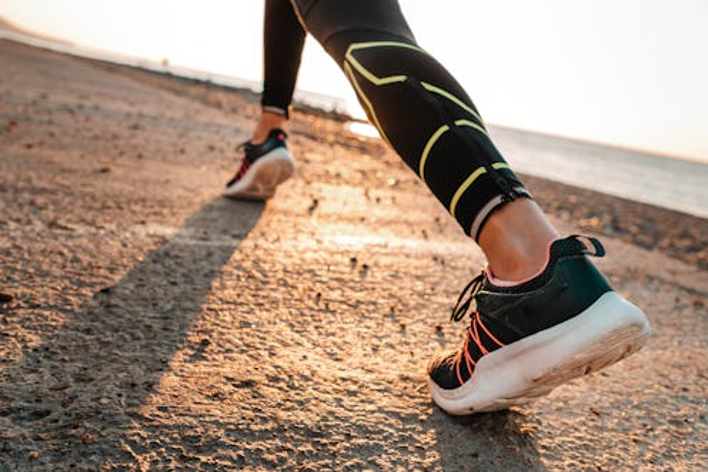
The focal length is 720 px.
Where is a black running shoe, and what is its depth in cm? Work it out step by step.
Pixel: (534, 332)
Edge pixels: (431, 390), (614, 293)
Size in pixels = √((614 − 431)² + (390 − 293)²) = 207 px
True size ≈ 19.5 cm
Distance from the camera = focal length × true size ÷ size in pixels = 720 × 19.5 ÷ 207 = 67.8 cm
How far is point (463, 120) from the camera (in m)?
0.74
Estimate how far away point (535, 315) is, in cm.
67.4
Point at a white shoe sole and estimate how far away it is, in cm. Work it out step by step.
Pixel: (548, 358)
Edge pixels: (440, 407), (643, 315)
Size in pixels = √((643 − 440)² + (407 − 315)²) = 223 px
True size ≈ 20.6 cm
Distance from the camera = focal length × true size ÷ size in pixels = 720 × 20.6 ÷ 223 = 66.5 cm
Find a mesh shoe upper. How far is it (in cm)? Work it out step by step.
Pixel: (521, 307)
Edge pixels: (428, 370), (603, 253)
Size in pixels = √((603 − 428)² + (370 − 253)²) = 211 px
True size ≈ 19.9 cm
Distance from the camera = focal length × true size ÷ size in pixels = 720 × 19.9 ÷ 211 = 67.9 cm
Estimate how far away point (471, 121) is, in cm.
74.1
